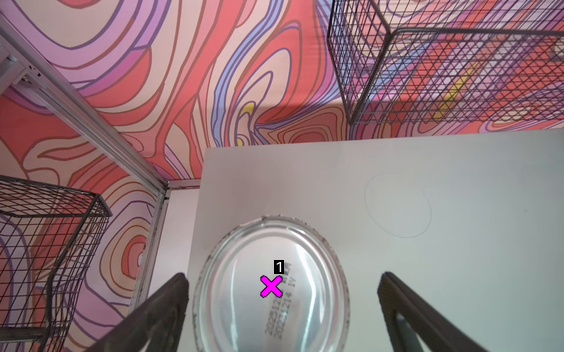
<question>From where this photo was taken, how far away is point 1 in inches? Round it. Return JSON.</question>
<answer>{"answer_in": 3}</answer>
